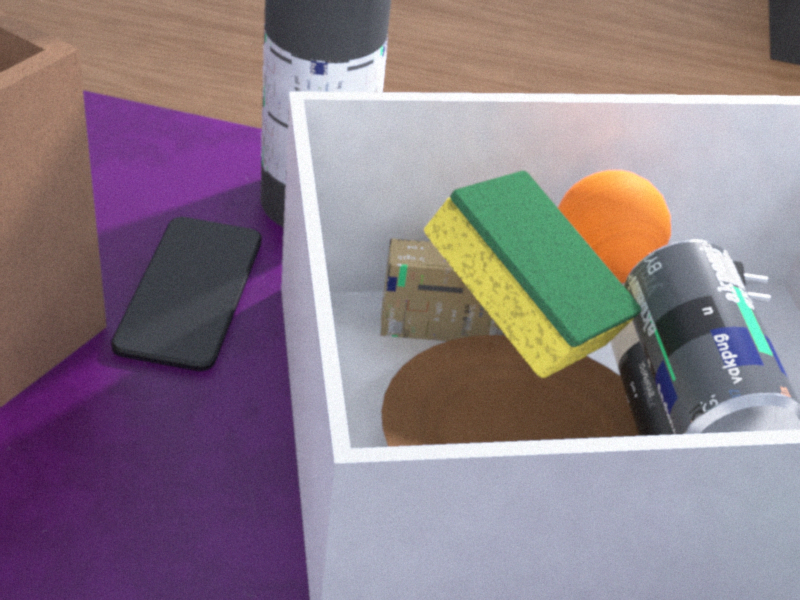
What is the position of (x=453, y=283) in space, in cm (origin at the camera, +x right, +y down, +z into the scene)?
(3.6, -1.1, 78.3)

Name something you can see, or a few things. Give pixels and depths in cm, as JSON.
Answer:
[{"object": "box", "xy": [429, 297], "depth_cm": 79.2}, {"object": "can", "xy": [708, 344], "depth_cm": 60.6}]

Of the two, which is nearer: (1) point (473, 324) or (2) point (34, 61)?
(2) point (34, 61)

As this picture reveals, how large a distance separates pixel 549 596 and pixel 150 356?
0.317 meters

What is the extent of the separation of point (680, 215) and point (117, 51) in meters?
1.673

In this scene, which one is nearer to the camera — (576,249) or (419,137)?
(576,249)

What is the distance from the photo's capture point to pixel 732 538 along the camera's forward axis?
1.989 ft

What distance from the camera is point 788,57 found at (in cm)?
248.9

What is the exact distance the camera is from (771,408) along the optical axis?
0.582m

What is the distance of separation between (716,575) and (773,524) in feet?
0.159

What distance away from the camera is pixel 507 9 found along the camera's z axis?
255.2 cm

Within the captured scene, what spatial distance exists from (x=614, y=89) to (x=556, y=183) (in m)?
1.619

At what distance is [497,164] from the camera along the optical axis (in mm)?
786

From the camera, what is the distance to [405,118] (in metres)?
0.750

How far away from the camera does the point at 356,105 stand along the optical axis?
738 millimetres

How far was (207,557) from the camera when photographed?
2.211 ft

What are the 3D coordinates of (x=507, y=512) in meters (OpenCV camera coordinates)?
(0.052, 0.103, 0.562)

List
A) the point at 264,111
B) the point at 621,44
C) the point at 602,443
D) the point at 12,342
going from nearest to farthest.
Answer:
the point at 602,443
the point at 12,342
the point at 264,111
the point at 621,44
